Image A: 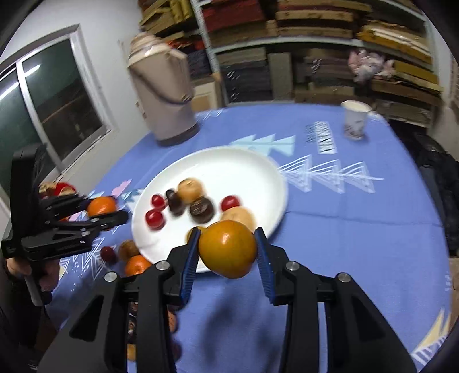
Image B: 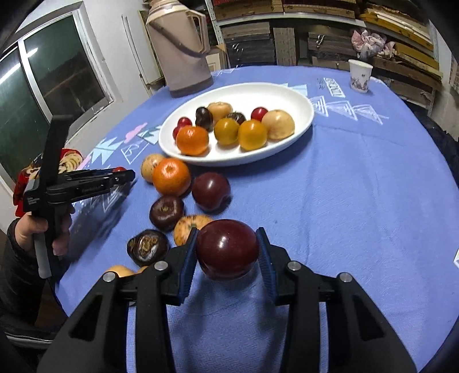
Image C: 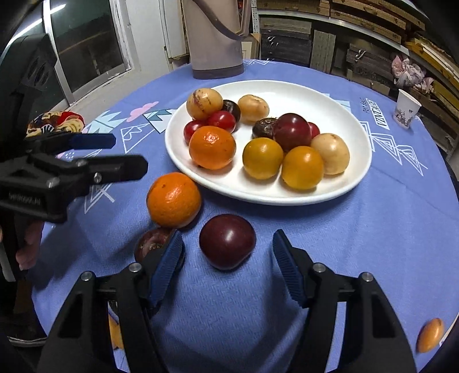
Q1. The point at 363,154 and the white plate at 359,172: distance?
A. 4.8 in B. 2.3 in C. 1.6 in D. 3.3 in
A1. C. 1.6 in

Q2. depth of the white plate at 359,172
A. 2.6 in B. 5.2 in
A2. B. 5.2 in

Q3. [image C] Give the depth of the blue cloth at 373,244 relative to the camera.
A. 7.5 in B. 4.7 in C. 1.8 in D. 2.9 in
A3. B. 4.7 in

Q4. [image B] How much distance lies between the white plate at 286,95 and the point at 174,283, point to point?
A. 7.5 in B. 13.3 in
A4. B. 13.3 in

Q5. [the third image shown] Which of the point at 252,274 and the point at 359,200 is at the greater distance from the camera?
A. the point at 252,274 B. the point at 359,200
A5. B. the point at 359,200

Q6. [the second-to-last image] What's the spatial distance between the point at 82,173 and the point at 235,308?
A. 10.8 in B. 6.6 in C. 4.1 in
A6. A. 10.8 in

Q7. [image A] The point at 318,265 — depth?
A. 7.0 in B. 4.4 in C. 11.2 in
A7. A. 7.0 in

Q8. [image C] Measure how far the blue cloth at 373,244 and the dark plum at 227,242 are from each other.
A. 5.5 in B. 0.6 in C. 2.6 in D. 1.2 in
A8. A. 5.5 in

